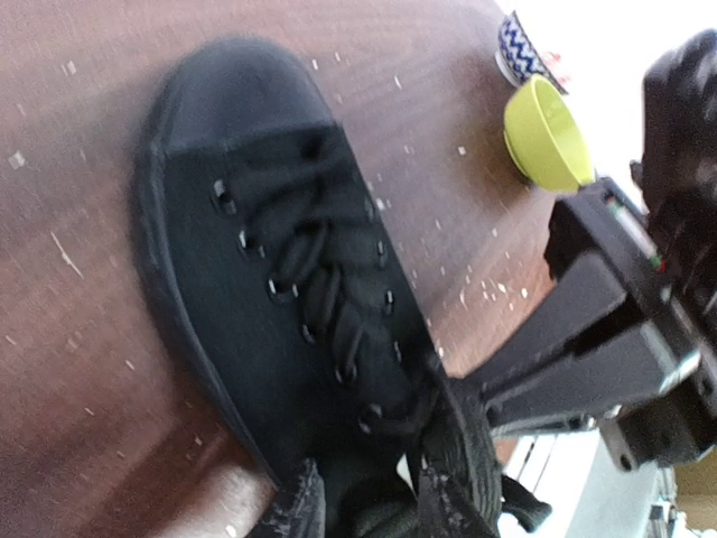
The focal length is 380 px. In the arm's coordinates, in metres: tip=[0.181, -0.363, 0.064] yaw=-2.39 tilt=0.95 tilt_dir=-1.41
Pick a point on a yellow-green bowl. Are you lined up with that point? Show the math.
Yellow-green bowl: at (546, 145)
Going straight down, the gripper lands at: (345, 468)
Error right in the image ≈ 0.177 m
Error up in the image ≈ 0.206 m
Image right, in the arm's axes = (cos(yaw), sin(yaw)) = (cos(-2.39), sin(-2.39)) = (-0.731, -0.683)
Image up, in the arm's axes = (-sin(yaw), cos(yaw)) = (0.683, -0.731)
Move = error right × image right + error up × image up = 0.177 × (-0.731, -0.683) + 0.206 × (0.683, -0.731) = (0.011, -0.271) m
Goal = tip + move = (0.181, -0.363) + (0.011, -0.271) = (0.192, -0.634) m
Length of the move = √(0.011² + (-0.271)²) = 0.271 m
Lined up (within 0.02 m)? 0.271 ≥ 0.02, so no
